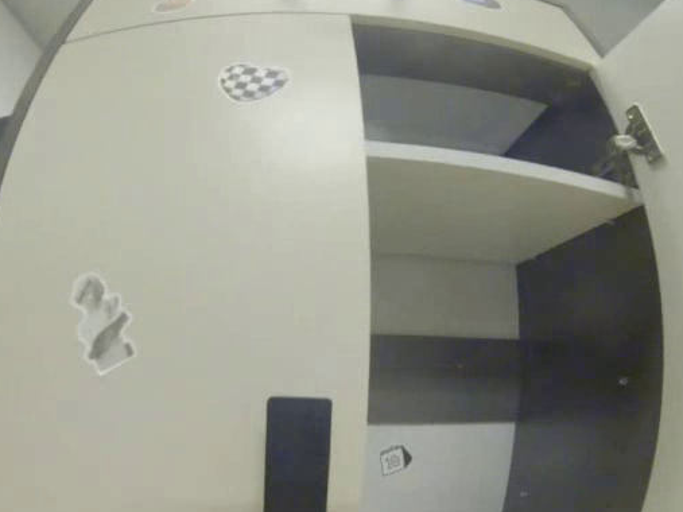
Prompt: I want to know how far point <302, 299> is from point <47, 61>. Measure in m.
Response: It comes to 0.344 m.

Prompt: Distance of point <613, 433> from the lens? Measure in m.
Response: Somewhere near 0.309 m.

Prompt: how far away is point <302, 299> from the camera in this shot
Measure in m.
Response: Approximately 0.245 m.

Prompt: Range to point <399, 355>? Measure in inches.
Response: 18.5 in.

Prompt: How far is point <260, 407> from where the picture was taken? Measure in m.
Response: It's about 0.223 m away.

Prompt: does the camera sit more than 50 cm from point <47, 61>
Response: nope

